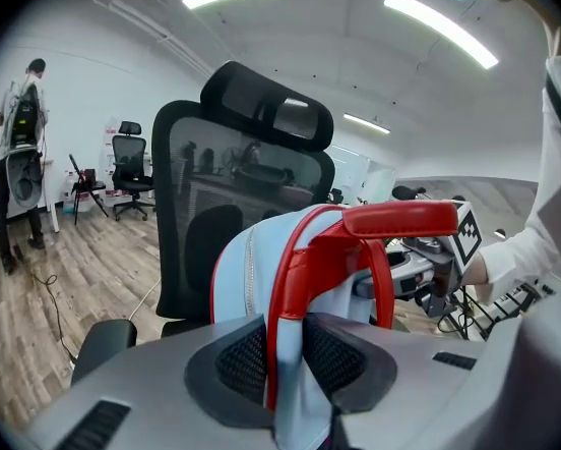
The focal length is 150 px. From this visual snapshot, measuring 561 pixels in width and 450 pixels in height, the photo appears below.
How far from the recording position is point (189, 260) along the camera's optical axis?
0.375 metres

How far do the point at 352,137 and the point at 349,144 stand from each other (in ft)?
0.724

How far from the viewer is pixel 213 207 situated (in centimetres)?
38.7

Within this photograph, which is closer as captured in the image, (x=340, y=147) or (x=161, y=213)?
(x=161, y=213)

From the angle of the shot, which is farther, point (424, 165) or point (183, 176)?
point (424, 165)

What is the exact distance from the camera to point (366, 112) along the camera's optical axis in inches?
125.08

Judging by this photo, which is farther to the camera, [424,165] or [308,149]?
[424,165]

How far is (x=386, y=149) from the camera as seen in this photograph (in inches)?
152.48

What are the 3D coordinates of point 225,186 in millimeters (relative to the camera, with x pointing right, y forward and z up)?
(-148, 397, 103)

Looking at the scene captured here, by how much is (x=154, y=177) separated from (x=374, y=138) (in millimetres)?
5353

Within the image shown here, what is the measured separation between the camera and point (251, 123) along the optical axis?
40.3cm

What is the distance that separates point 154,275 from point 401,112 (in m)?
5.101

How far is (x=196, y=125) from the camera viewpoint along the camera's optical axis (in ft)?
1.065

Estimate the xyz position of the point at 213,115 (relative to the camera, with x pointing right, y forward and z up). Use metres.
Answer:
(-0.177, 0.346, 0.288)

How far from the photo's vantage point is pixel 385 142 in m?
3.822

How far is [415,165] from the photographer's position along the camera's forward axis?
3477mm

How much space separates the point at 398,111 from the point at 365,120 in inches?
33.61
